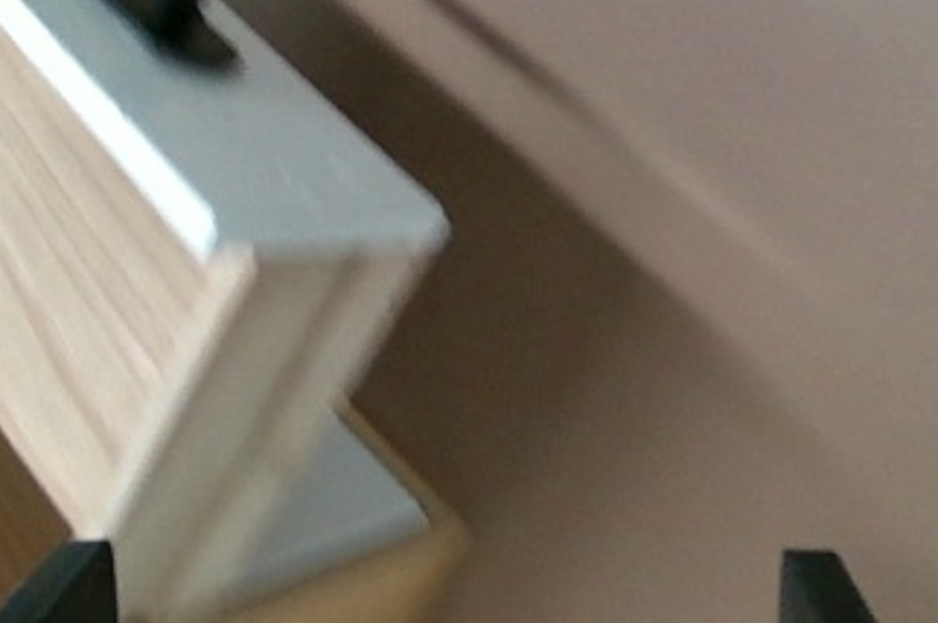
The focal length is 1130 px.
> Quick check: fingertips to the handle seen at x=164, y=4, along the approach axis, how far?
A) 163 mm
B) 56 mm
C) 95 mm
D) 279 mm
A)
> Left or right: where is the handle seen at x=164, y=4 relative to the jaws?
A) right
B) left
B)
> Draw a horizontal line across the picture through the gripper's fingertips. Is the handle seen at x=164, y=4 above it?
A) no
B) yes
B)
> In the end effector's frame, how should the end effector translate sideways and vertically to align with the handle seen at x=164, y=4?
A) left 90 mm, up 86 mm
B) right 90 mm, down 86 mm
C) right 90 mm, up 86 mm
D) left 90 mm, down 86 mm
A)
